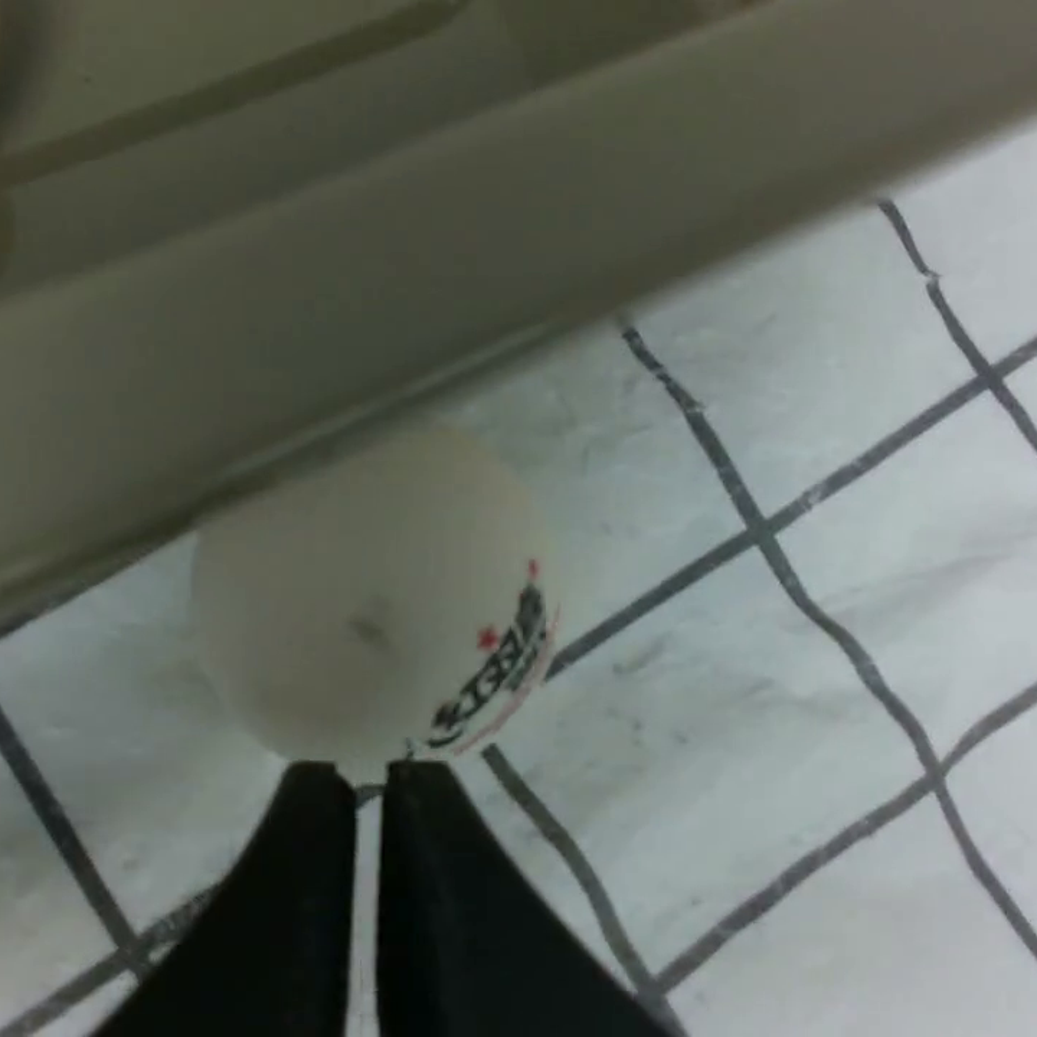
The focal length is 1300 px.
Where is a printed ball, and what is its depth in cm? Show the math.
Position in the image: (375, 596)
Opposite edges: (215, 689), (548, 543)
Size in pixels = sqrt((548 - 215)^2 + (689 - 543)^2) = 364 px
True size ≈ 4.5 cm
Distance from the camera = focal length * true size / size in pixels = 1300 * 4.5 / 364 = 16.1 cm
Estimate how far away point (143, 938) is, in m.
0.143
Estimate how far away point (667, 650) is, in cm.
16.4
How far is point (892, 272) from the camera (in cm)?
18.9
